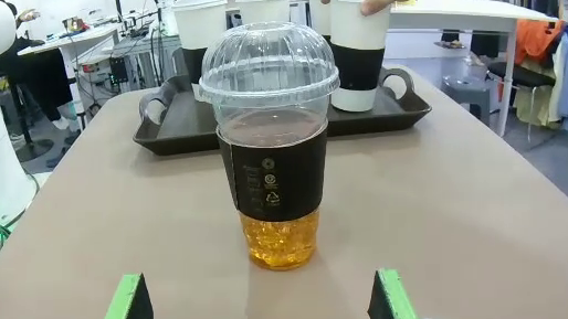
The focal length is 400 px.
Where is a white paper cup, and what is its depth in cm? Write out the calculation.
Location: (266, 4)
Edge pixels: (238, 5), (290, 2)
Size in the image = sqrt((290 - 238)^2 + (5 - 2)^2) = 52 px
Actual size: about 8.0 cm
Distance from the camera = focal length * actual size / size in the image = 400 * 8.0 / 52 = 61.5 cm
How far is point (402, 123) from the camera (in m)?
0.492
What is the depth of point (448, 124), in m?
0.511
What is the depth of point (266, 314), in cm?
26.8
